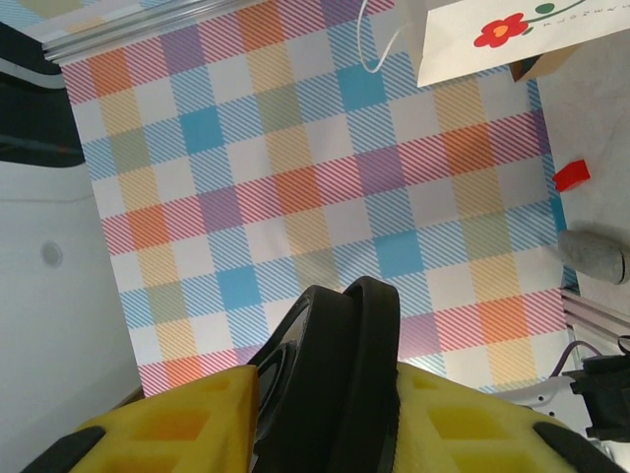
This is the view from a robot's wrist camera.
the spot at pixel (245, 334) camera range: 85.4 cm
the spot at pixel (409, 272) camera depth: 79.3 cm
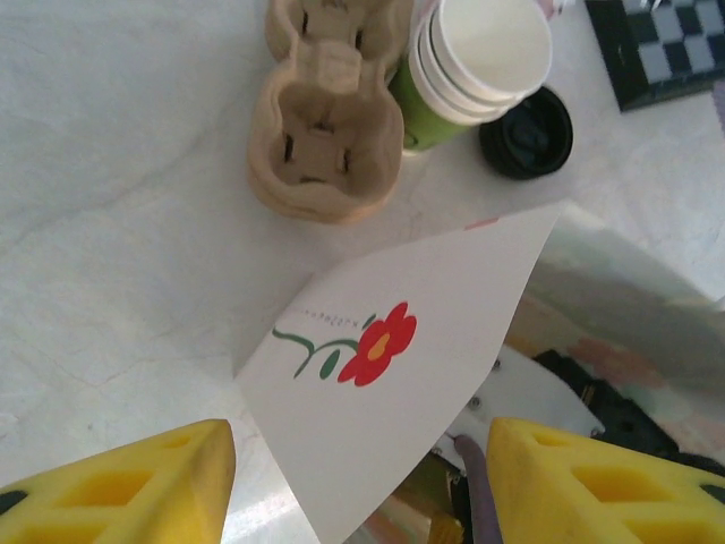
the spot at pixel (539, 126) camera range: 44.1 cm
the spot at pixel (638, 44) camera depth: 48.5 cm
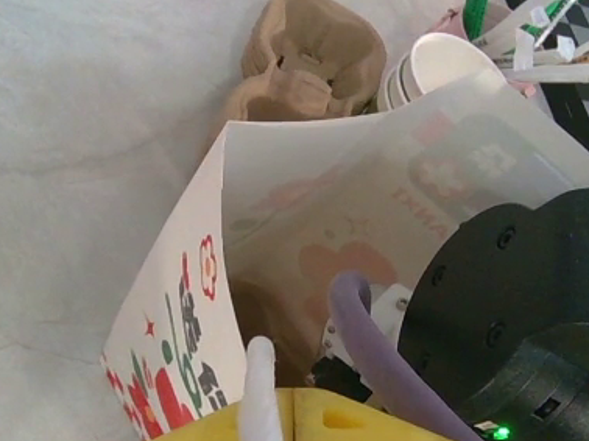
the spot at pixel (388, 376) camera range: 12.0 cm
the spot at pixel (119, 427) camera depth: 36.9 cm
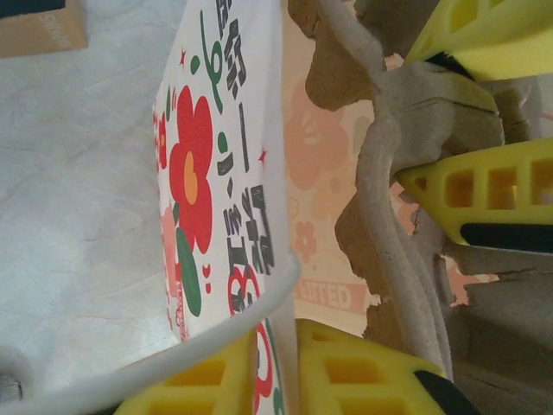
the spot at pixel (487, 39) camera range: 9.3 cm
the spot at pixel (31, 242) camera depth: 31.2 cm
